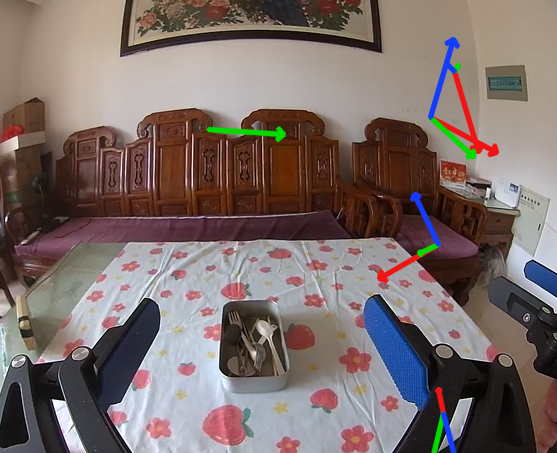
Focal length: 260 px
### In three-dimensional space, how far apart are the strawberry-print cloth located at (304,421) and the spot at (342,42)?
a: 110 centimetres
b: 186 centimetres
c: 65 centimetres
b

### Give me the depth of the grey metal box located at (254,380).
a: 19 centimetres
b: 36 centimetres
b

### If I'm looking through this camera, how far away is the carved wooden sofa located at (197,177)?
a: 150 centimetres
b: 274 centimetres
a

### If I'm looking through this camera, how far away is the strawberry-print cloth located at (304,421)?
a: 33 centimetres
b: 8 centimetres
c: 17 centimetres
a

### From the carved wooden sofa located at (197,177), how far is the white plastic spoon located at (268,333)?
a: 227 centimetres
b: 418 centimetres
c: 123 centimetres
c

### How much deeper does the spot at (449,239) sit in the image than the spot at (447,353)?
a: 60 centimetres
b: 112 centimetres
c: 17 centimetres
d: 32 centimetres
b

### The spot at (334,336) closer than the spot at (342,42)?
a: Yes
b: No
a

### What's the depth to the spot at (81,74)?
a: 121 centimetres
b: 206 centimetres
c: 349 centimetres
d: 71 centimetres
a

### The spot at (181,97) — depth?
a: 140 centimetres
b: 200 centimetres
a

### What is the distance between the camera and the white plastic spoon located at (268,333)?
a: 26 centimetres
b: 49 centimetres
b

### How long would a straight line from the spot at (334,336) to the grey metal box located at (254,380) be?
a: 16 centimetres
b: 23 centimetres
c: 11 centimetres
b

